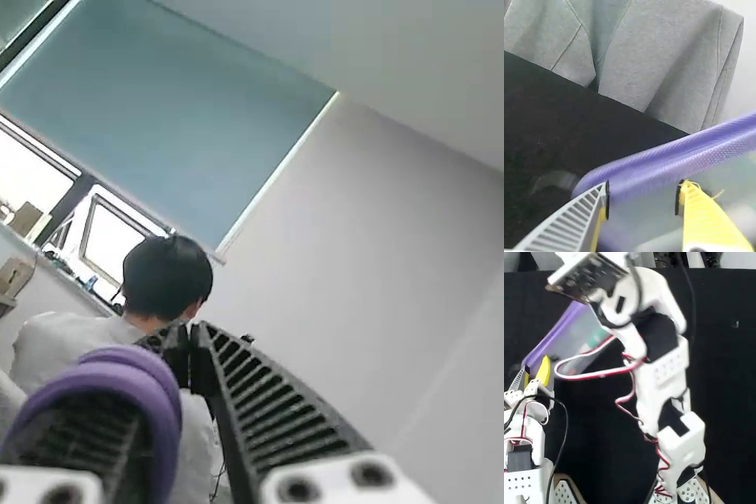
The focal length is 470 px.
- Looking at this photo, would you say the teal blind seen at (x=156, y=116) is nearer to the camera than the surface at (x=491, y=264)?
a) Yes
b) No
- b) No
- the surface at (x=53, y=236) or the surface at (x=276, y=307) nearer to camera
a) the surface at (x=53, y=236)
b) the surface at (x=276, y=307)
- b) the surface at (x=276, y=307)
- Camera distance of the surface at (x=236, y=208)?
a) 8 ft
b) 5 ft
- a) 8 ft
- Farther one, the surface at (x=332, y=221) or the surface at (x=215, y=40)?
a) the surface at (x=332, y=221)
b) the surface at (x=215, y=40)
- b) the surface at (x=215, y=40)
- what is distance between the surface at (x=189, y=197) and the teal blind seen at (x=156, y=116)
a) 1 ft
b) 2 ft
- b) 2 ft
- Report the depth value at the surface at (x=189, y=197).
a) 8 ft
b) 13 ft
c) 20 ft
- a) 8 ft
